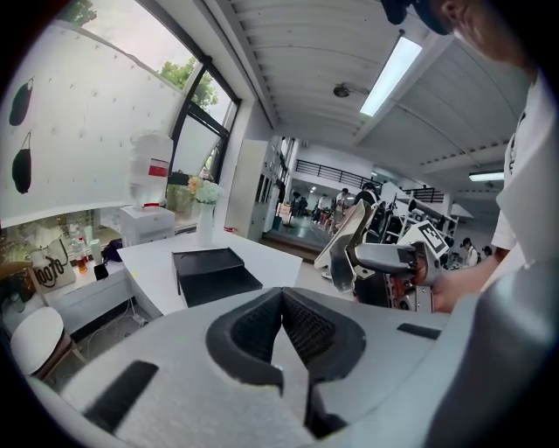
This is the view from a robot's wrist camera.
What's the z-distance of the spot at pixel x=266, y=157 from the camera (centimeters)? Estimated at 188.7 centimeters.
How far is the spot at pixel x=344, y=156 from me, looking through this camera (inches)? 167.4 inches, roughly.
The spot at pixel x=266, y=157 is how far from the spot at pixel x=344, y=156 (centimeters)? 378.6 centimeters
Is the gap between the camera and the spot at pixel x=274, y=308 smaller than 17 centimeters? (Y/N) Y
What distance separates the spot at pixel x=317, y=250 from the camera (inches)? Close to 114.4 inches.
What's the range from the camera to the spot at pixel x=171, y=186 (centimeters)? I'd say 139.2 centimeters.
